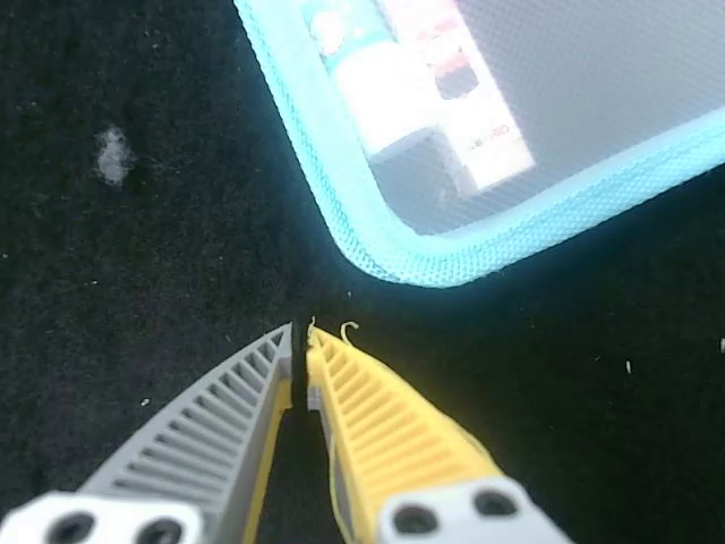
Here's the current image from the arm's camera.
(1) In three-dimensional space, how far apart are the point at (569,481) and the point at (102,168) in m?
Solution: Roughly 0.149 m
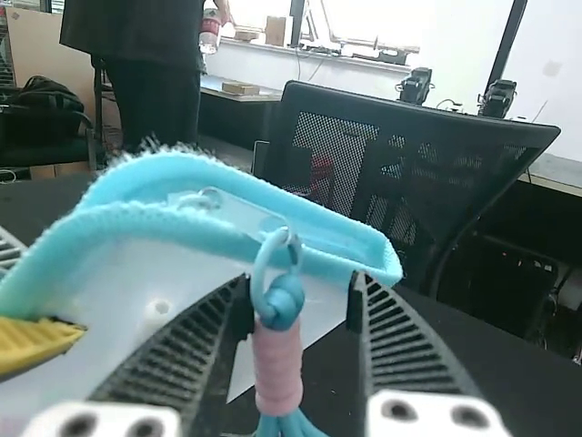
(2) In three-dimensional space, how far apart are the point at (364,146) and the point at (553,393) in m?
Solution: Roughly 0.362 m
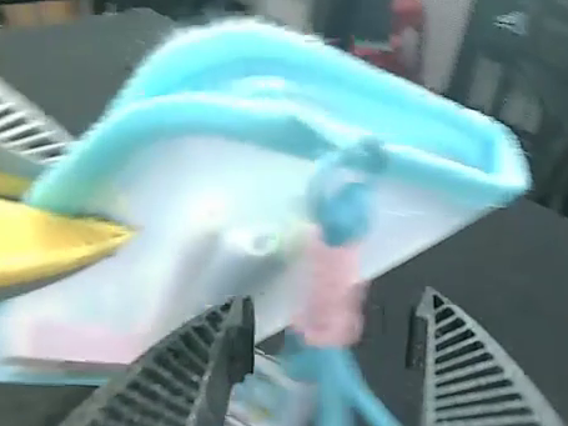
(3) In three-dimensional space, how far apart are the point at (149,121) and the point at (230,161) in m?
Solution: Roughly 0.023 m
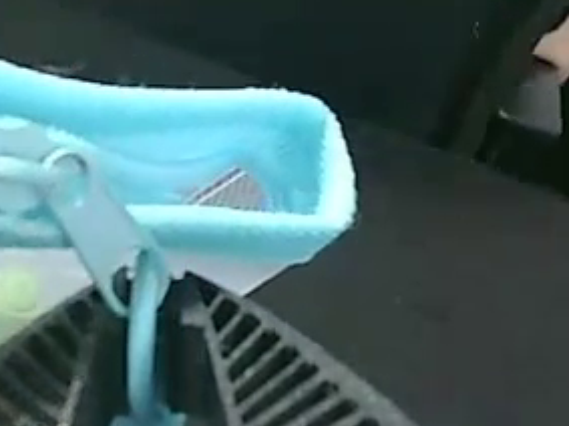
(4) In three-dimensional space, how far apart are the point at (280,292) and the point at (206,67) in m?
Solution: Roughly 0.191 m
